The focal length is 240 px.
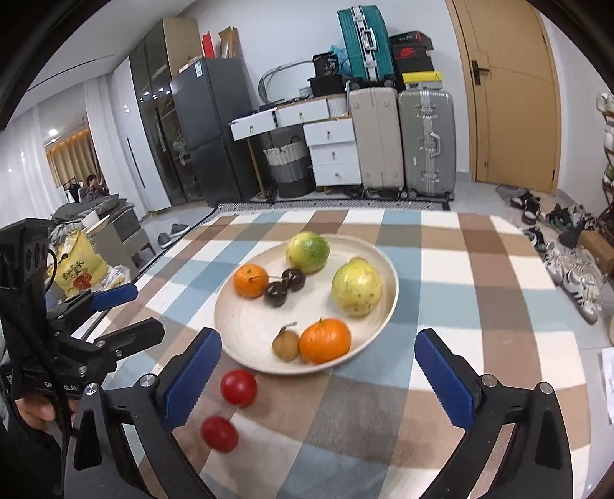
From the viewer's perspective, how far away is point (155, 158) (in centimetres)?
206.7

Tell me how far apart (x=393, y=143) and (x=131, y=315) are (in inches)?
59.35

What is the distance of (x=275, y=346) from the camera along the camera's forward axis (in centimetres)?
19.0

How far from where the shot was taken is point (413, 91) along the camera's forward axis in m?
1.013

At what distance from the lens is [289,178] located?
5.599 feet

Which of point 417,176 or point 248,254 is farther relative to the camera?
point 417,176

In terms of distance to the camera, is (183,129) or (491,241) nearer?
(491,241)

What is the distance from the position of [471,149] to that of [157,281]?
2071mm

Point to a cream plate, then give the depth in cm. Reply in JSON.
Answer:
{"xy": [245, 326], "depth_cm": 24.1}

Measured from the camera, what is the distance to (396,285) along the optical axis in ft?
0.695

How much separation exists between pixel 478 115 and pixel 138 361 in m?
2.172

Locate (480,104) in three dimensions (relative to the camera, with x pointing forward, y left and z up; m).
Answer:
(1.143, -1.224, 1.222)

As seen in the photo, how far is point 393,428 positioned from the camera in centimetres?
13.4

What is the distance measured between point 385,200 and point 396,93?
0.723 metres

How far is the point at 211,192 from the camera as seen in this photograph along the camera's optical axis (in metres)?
2.020

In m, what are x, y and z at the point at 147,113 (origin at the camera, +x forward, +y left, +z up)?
(1.675, 1.909, 1.707)

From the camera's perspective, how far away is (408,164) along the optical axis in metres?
1.312

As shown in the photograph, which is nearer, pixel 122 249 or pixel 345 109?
pixel 122 249

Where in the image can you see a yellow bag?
(77, 268)
